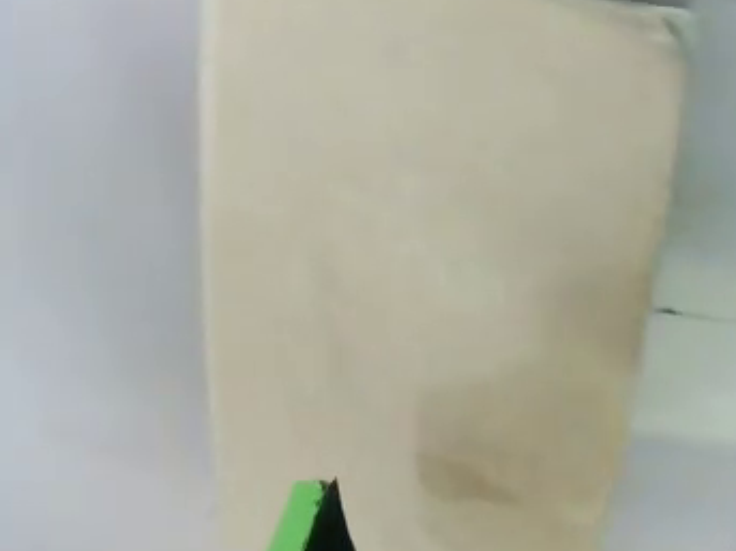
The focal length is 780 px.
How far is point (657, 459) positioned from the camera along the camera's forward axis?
303 millimetres

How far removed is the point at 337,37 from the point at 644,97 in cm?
7.0

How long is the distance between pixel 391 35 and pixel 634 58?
53 millimetres

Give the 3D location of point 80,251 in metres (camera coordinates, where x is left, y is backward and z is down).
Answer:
(0.136, -0.351, -0.010)

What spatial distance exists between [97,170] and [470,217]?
21.5cm

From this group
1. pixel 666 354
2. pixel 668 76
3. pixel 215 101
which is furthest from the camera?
pixel 666 354

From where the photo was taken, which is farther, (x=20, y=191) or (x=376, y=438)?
(x=20, y=191)

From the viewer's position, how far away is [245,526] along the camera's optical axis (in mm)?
233

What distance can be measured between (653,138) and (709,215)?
12.3cm

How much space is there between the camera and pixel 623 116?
158mm

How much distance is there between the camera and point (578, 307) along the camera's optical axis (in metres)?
0.175

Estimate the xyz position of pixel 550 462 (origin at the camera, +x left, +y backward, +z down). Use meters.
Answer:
(-0.046, -0.192, 0.048)

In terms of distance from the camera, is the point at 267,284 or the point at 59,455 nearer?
the point at 267,284

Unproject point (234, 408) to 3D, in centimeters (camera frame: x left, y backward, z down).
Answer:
(3.8, -21.8, 3.8)

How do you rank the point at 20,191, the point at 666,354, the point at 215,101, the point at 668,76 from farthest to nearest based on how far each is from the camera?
1. the point at 20,191
2. the point at 666,354
3. the point at 215,101
4. the point at 668,76

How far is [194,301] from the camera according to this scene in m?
0.342

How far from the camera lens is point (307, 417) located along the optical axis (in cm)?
21.1

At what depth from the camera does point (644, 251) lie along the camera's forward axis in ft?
0.544

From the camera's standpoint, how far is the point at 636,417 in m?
0.299

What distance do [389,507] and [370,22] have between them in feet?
0.426

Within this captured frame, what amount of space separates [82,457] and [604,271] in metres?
0.331

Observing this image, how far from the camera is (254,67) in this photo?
0.180m
